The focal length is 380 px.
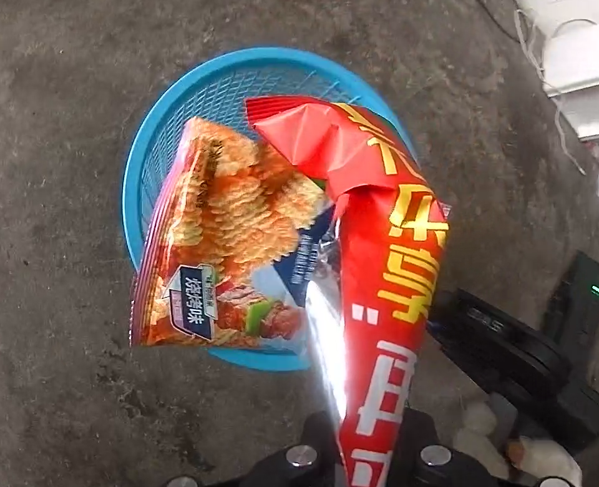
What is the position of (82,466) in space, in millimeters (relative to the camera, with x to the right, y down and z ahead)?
(-290, 260, 366)

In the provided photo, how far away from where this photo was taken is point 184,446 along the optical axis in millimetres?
427

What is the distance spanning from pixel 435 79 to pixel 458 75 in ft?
0.255

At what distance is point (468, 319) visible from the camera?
0.207m

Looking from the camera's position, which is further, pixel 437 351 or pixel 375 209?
pixel 437 351

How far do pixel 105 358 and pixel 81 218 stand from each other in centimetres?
16.3

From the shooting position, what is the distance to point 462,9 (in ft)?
2.388

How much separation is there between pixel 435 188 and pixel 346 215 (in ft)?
1.972

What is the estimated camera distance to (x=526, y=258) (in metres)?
0.750

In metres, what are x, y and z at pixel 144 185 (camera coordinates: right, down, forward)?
(-0.107, -0.041, 0.246)

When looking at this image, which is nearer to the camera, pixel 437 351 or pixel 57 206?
pixel 57 206

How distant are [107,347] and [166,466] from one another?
6.65 inches

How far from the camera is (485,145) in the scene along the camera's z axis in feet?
2.329

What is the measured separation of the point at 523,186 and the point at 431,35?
0.398 metres

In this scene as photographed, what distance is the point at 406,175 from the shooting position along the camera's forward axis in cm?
8.3

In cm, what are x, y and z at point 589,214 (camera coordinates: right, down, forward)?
(88.1, -11.8, 93.8)

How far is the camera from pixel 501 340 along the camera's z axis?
192mm

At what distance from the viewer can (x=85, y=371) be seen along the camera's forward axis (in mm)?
387

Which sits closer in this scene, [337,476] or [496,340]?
[337,476]

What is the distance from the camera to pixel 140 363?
417mm

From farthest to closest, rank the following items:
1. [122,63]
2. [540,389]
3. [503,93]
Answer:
[503,93] → [122,63] → [540,389]

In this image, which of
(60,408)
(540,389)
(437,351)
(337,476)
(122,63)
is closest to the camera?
(337,476)

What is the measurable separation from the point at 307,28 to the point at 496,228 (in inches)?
20.77
